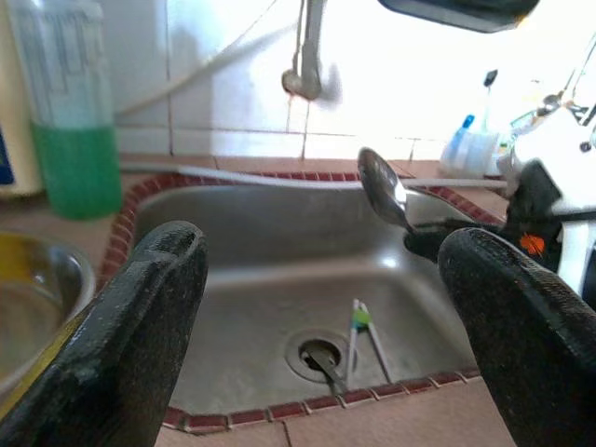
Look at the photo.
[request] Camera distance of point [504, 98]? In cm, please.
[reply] About 57.1 cm.
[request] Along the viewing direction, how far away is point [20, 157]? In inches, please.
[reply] About 11.9 in.
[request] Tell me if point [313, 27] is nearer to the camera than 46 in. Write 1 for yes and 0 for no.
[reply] 1
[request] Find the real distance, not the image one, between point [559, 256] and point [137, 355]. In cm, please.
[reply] About 21.2 cm.
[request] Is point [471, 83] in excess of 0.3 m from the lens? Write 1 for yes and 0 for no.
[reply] 1
